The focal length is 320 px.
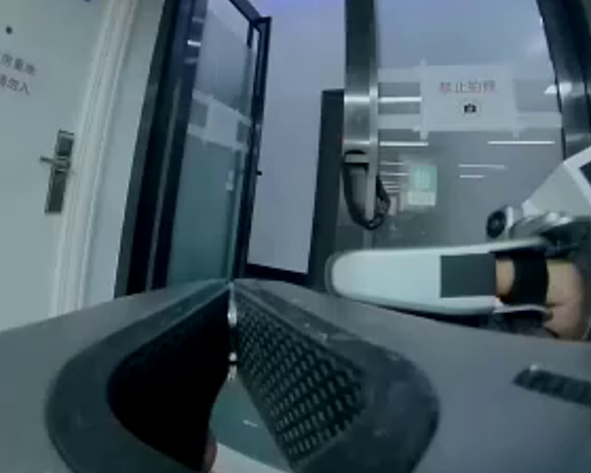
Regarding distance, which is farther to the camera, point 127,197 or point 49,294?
point 127,197

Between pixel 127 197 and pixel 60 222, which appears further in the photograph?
pixel 127 197

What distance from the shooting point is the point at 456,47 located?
1.01 m

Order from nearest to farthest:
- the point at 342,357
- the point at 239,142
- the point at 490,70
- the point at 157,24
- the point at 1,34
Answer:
the point at 342,357 → the point at 1,34 → the point at 490,70 → the point at 157,24 → the point at 239,142

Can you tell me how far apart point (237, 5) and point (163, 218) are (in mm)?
1416

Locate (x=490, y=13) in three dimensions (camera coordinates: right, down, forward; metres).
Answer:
(0.793, -0.755, 0.958)

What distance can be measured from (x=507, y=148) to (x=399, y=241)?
479 mm

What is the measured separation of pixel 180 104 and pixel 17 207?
850 millimetres

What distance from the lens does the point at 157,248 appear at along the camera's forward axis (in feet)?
4.53

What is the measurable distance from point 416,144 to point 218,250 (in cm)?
127.4

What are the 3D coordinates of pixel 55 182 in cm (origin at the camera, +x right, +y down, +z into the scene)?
(-91.4, -15.3, 100.8)

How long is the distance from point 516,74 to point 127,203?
166.4 centimetres

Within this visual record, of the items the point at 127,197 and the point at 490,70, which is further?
the point at 127,197

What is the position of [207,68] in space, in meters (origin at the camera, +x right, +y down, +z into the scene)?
(-0.449, -0.882, 1.481)

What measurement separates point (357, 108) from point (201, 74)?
2.862ft

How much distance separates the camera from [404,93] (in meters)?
1.08

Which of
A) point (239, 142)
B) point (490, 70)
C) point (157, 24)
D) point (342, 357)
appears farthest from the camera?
point (239, 142)

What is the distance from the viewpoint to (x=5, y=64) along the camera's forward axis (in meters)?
0.67

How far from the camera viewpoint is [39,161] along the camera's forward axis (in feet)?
3.00

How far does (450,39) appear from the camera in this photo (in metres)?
1.01

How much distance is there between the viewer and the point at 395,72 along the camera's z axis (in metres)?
1.08

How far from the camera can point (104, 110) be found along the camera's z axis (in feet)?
3.57

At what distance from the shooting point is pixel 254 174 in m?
2.05
